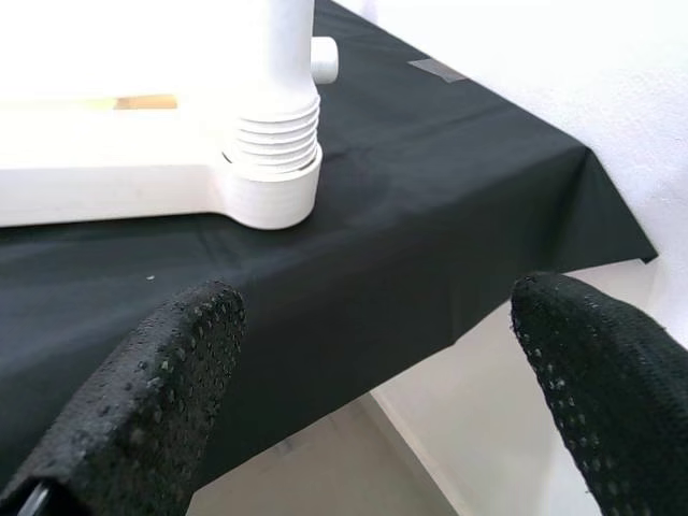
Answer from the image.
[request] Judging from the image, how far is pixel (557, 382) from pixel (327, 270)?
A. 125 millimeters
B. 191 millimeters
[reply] B
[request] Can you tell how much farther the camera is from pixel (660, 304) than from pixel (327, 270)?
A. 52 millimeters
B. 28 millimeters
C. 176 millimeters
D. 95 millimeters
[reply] D
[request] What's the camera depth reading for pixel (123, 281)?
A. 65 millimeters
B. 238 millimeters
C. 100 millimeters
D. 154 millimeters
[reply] B
